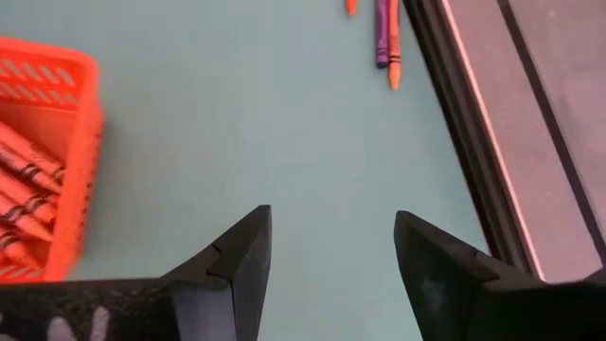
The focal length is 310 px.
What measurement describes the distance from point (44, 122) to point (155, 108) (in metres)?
0.058

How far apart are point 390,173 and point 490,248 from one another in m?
0.101

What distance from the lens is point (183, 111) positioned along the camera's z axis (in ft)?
0.637

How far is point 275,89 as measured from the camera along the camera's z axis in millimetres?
212

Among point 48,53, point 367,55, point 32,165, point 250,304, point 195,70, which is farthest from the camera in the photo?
point 367,55

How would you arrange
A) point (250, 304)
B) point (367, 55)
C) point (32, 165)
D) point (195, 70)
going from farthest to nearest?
point (367, 55), point (195, 70), point (32, 165), point (250, 304)

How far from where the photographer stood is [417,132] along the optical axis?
0.236 meters

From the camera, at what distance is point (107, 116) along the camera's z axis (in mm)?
182

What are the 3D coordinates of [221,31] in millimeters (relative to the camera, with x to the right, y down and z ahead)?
(-55, -95, 208)

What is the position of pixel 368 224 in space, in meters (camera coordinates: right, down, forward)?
(0.045, 0.035, 0.215)

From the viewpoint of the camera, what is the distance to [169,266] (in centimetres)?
18.0

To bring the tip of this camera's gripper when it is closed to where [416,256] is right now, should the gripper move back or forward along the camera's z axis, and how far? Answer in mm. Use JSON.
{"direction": "back", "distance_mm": 22}

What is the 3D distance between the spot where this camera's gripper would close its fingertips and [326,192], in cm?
10.2

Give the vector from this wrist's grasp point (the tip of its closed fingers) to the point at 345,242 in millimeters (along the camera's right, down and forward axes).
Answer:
(18, 29, 100)

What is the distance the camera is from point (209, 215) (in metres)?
0.190

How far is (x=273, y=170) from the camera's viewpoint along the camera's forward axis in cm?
20.4

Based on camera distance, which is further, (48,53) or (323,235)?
(323,235)

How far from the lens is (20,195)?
0.497 feet

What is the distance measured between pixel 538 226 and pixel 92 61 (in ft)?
1.024

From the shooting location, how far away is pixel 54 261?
121 millimetres

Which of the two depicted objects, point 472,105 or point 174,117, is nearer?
point 174,117

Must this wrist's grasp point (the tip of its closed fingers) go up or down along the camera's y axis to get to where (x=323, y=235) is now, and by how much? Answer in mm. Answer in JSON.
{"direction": "down", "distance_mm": 23}

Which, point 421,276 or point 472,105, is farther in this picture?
point 472,105

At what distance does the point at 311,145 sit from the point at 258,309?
5.45 inches

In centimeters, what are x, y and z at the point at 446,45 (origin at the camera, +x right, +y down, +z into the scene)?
(10.9, -9.7, 23.5)

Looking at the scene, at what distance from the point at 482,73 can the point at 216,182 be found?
0.757ft

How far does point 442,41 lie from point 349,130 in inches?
4.02
